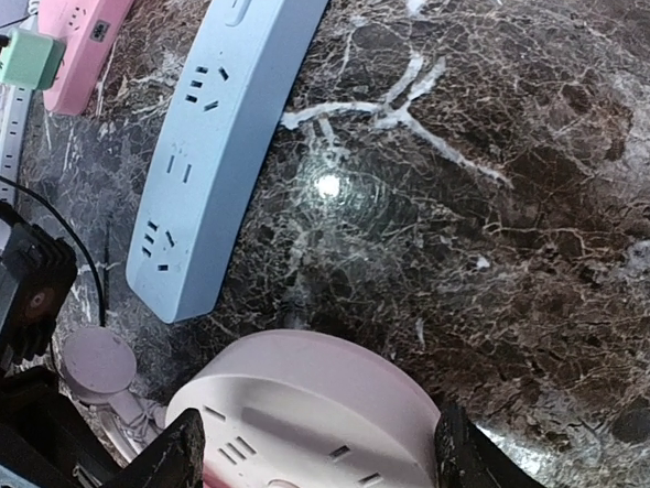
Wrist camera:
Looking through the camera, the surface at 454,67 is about 12 centimeters away.
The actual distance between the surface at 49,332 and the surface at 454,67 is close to 19 centimeters.
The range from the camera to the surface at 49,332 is 13 centimeters.
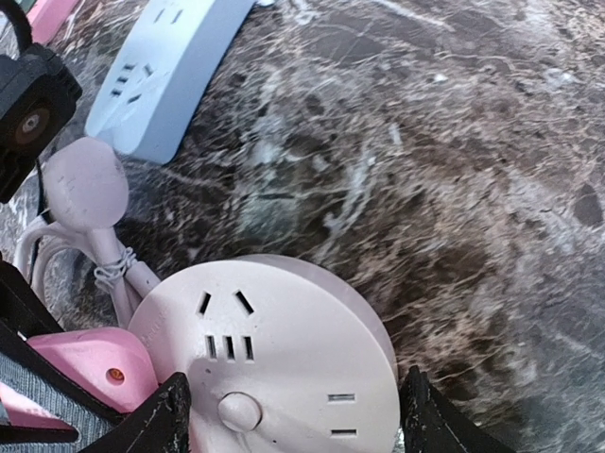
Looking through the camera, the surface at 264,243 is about 13 centimeters away.
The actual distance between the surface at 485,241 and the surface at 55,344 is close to 15 centimeters.
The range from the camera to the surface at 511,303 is 10 centimeters.
